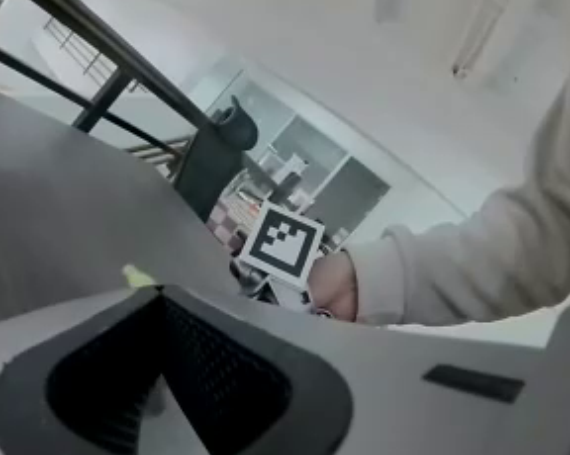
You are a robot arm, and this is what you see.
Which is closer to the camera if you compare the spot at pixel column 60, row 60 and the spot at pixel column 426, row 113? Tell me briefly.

The closer one is the spot at pixel column 426, row 113.

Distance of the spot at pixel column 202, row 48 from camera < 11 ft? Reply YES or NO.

NO

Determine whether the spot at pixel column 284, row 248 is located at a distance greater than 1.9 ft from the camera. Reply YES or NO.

NO

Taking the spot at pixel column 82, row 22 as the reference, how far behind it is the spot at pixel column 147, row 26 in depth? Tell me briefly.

12.0 ft behind.

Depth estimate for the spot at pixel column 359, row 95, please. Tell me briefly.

Looks like 11.8 ft.

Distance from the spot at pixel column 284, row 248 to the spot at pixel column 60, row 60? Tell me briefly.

Roughly 22.7 ft.

